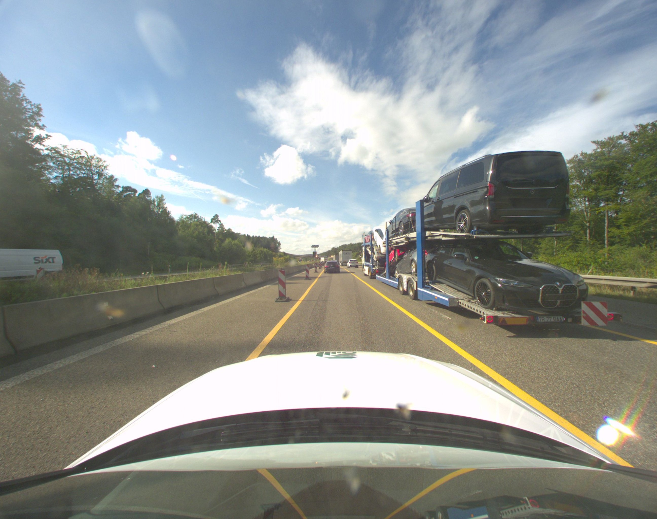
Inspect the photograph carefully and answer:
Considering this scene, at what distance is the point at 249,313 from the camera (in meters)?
7.14

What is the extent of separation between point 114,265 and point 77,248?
442 cm

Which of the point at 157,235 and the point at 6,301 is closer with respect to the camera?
the point at 6,301

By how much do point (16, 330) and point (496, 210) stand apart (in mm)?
9134

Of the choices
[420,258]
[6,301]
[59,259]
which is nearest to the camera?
[6,301]

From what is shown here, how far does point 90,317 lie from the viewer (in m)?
5.49

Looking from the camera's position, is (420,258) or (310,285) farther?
(310,285)

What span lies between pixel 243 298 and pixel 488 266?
8.53 metres

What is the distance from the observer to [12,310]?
423cm

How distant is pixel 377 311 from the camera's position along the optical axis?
7.16m

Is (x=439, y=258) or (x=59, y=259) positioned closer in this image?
(x=439, y=258)

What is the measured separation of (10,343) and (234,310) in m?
4.26

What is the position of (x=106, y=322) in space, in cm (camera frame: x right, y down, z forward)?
(-529, 149, 575)

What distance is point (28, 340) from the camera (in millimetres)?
4315

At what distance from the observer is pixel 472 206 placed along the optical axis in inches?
232

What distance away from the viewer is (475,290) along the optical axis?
579 centimetres

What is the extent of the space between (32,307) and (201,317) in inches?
118

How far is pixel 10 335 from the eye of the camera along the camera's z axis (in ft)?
13.6

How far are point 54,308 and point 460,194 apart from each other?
937 centimetres

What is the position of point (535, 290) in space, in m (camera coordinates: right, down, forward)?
(3.71, 0.59, 4.50)

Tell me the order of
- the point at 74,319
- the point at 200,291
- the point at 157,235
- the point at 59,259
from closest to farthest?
the point at 74,319 → the point at 200,291 → the point at 59,259 → the point at 157,235

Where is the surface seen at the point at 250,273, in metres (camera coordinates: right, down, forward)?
(-5.36, 0.99, 15.85)

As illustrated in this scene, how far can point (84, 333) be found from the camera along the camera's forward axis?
17.1ft
